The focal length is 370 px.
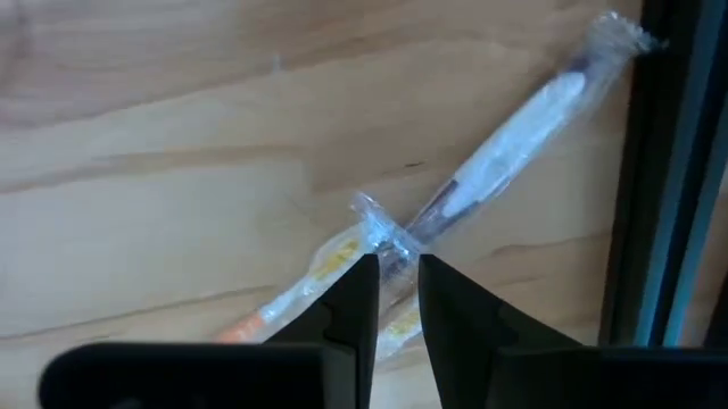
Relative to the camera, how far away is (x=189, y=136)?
0.405ft

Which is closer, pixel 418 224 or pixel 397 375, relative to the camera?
pixel 418 224

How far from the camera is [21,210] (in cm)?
13.2

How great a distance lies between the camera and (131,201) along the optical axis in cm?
13.3

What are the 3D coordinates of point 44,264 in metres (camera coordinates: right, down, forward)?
(-0.124, 0.023, 0.143)

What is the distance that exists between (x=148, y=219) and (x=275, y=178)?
51 mm

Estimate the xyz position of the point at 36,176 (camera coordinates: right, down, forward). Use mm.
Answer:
(-113, -10, 127)

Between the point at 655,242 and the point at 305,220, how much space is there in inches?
5.19

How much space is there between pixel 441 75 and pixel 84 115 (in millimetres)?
116

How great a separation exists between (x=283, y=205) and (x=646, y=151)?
0.131m

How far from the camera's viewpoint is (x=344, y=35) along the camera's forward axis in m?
0.112

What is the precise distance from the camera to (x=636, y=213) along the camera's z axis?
0.140m

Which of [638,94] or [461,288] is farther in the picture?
[638,94]

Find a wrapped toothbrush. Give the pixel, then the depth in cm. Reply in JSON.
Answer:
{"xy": [499, 153], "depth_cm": 13.3}

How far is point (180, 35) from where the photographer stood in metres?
0.109

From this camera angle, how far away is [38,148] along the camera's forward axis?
12.2 centimetres

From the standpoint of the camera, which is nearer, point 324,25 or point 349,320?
point 349,320

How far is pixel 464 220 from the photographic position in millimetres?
146
